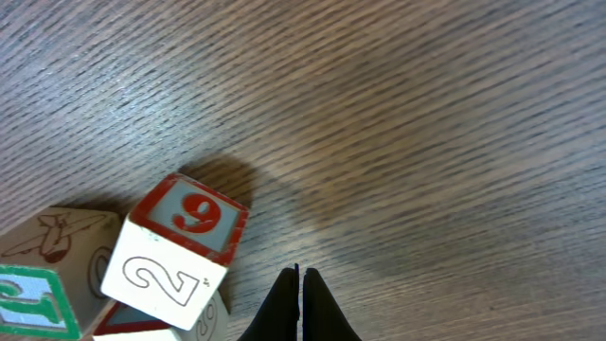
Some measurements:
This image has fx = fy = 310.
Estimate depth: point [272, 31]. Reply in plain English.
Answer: 8.3 centimetres from the camera.
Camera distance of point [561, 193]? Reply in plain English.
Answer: The camera is 9.5 centimetres from point [561, 193].
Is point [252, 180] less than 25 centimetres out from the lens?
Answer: yep
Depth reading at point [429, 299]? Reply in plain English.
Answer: It's about 11.7 centimetres away.
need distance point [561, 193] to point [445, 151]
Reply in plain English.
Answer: About 4.0 centimetres, straight-line.
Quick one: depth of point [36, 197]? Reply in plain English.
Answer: Around 11.3 centimetres.
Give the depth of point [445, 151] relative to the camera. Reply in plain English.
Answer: 9.3 centimetres.
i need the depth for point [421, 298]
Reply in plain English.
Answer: Depth: 11.8 centimetres.
